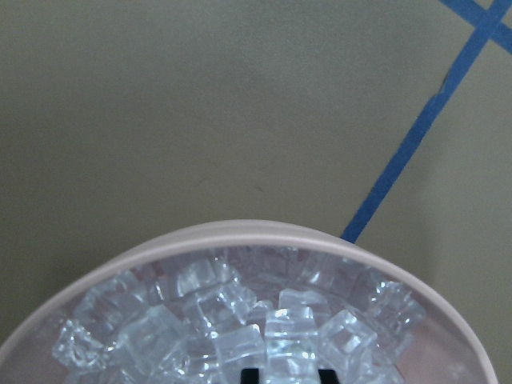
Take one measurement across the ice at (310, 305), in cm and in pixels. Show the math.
Actual size ≈ 2.4 cm
Opposite edges: (281, 292), (330, 315)
Size in pixels = √((330 - 281)² + (315 - 292)²) = 54 px
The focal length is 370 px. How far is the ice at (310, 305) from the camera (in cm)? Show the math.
Distance = focal length · actual size / size in pixels = 370 · 2.4 / 54 = 16.4 cm
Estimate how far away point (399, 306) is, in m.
0.158
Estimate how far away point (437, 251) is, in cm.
23.0
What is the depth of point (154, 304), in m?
0.164
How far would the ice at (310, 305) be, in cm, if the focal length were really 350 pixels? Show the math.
Distance = focal length · actual size / size in pixels = 350 · 2.4 / 54 = 15.6 cm
